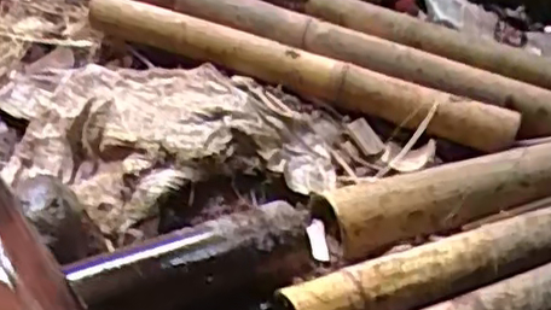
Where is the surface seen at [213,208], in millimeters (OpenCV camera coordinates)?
(-66, 56, 818)

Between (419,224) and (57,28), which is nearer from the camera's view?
(419,224)

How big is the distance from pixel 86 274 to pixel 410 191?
337mm

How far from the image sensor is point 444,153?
0.945 m

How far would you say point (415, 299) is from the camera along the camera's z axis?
0.723 metres

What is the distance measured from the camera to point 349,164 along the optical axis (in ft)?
3.017

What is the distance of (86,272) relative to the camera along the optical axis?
2.241ft

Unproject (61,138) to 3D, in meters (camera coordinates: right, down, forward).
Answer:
(-0.250, -0.020, 0.910)

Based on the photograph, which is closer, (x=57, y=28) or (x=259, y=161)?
(x=259, y=161)

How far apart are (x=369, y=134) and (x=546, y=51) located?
352 millimetres

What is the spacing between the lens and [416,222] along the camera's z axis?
781 millimetres

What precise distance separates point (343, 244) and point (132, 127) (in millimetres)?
279

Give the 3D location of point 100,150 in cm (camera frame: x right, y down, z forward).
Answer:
(-20.4, -0.5, 90.9)

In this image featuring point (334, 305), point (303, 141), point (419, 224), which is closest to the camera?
point (334, 305)

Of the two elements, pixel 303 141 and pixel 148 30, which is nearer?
pixel 303 141

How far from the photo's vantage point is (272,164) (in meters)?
0.855

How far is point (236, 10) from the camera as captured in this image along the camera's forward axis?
3.405ft

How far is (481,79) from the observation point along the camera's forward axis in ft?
3.154

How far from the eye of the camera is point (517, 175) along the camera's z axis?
33.33 inches

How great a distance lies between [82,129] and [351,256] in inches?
14.20

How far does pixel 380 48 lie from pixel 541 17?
0.358m

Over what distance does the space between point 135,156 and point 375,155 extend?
0.285m

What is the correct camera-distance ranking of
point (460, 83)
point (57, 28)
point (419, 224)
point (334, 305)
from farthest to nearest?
point (57, 28), point (460, 83), point (419, 224), point (334, 305)
